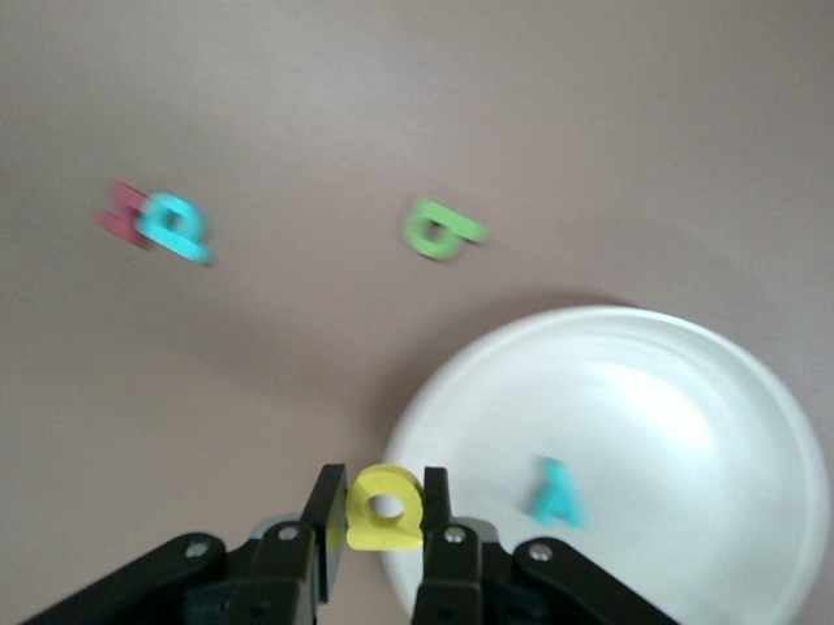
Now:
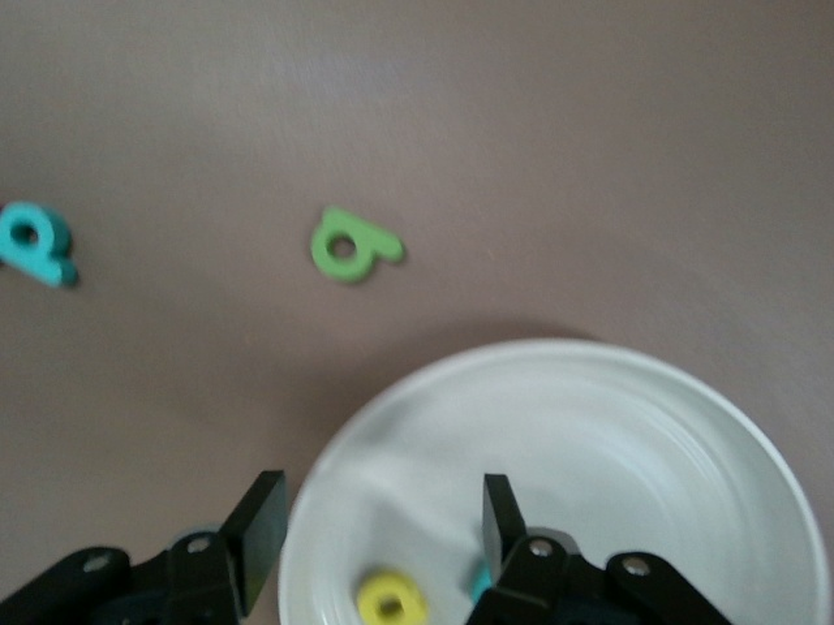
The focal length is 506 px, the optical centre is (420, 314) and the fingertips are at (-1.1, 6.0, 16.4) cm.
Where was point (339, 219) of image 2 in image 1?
[430, 209]
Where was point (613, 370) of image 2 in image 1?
[649, 329]
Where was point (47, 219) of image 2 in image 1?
[190, 210]
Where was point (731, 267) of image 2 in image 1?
[750, 246]
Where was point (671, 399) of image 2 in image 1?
[691, 350]
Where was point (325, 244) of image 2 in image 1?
[418, 229]
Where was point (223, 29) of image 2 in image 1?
[331, 49]
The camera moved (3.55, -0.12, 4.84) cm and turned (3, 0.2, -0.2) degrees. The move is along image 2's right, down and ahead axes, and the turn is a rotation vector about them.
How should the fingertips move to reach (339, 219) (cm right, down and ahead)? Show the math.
In image 1: (430, 209)
Lens distortion: small
With the camera's turn undone = (430, 209) rotated by (-3, -0.2, 0.2) degrees = (428, 236)
Shift in x = 428 − 339 = 89 px
Pixels from centre = 428 − 420 = 8 px
Depth = (focal length × move right − pixels from centre × move ahead) ÷ shift = (506 × 3.55 − 8 × 4.84) ÷ 89 = (1796.3 − 38.72) ÷ 89 = 1757.58 ÷ 89 = 19.7 cm
Right of the camera = (x − centre x) × depth ÷ focal length = (339 − 420) × 19.7 ÷ 506 = -3.2 cm
Down from the camera = (y − centre y) × depth ÷ focal length = (219 − 314) × 19.7 ÷ 506 = -3.7 cm
From the fingertips = (right, down, depth) − fingertips = (-3.2, -3.7, 19.7) − (-1.1, 6.0, 16.4) = (-2.1, -9.7, 3.3) cm
Between the fingers? no
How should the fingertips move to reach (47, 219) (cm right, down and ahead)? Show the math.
In image 1: (190, 210)
Lens distortion: small
With the camera's turn undone = (190, 210) rotated by (-3, -0.2, 0.2) degrees = (190, 236)
Shift in x = 190 − 47 = 143 px
Pixels from centre = 190 − 420 = -230 px
Depth = (focal length × move right − pixels from centre × move ahead) ÷ shift = (506 × 3.55 − (-230) × 4.84) ÷ 143 = (1796.3 − (-1113.2)) ÷ 143 = 2909.5 ÷ 143 = 20.3 cm
Right of the camera ≈ -15.2 cm
Down from the camera ≈ -3.9 cm
From the fingertips = (right, down, depth) − fingertips = (-15.2, -3.9, 20.3) − (-1.1, 6.0, 16.4) = (-14.1, -9.9, 3.9) cm
Between the fingers? no
